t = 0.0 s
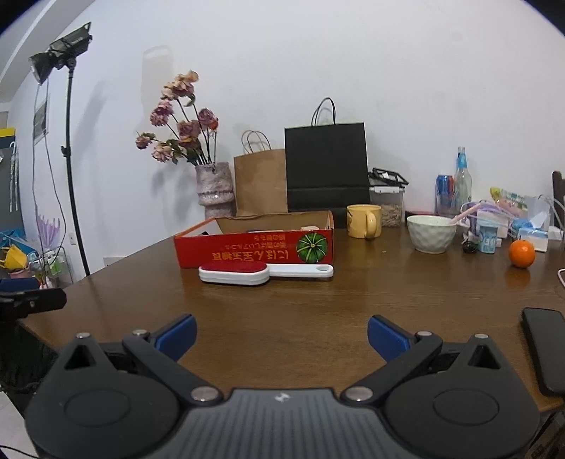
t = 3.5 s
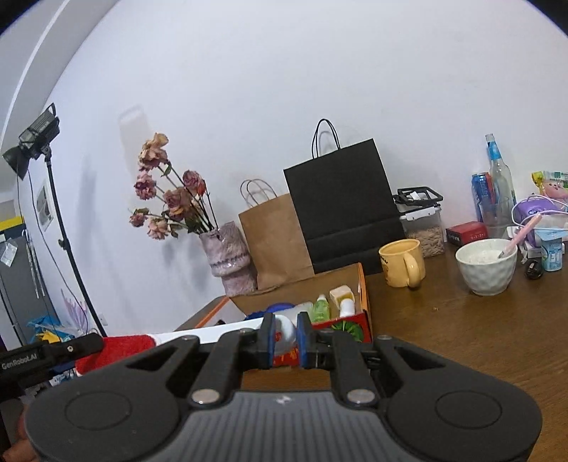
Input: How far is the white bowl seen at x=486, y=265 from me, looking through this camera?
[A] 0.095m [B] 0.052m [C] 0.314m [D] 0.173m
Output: [C] 0.314m
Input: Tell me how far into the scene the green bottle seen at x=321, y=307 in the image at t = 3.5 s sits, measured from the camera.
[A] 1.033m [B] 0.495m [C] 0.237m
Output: [B] 0.495m
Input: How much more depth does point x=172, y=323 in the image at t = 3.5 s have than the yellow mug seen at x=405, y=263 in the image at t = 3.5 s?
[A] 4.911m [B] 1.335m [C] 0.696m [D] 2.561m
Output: [C] 0.696m
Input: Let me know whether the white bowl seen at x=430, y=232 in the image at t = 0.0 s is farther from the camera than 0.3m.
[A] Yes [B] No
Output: [A] Yes
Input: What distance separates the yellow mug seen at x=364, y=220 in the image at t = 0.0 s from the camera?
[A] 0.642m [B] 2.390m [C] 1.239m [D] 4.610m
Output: [A] 0.642m
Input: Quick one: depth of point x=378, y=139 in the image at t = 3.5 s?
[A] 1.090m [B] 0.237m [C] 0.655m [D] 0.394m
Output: [C] 0.655m
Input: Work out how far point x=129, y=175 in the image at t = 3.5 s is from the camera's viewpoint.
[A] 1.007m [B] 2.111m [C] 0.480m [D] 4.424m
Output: [A] 1.007m
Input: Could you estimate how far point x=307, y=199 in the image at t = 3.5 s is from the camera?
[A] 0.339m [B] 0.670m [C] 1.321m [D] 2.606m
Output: [B] 0.670m
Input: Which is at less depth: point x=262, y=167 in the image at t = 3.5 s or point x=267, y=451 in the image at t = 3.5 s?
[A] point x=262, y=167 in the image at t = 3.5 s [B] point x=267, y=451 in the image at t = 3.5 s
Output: [B] point x=267, y=451 in the image at t = 3.5 s
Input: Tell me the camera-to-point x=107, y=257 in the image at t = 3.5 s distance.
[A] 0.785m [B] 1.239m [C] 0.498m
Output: [B] 1.239m
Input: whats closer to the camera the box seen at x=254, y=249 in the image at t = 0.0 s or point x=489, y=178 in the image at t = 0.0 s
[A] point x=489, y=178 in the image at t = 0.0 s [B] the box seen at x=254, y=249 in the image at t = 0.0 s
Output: [B] the box seen at x=254, y=249 in the image at t = 0.0 s
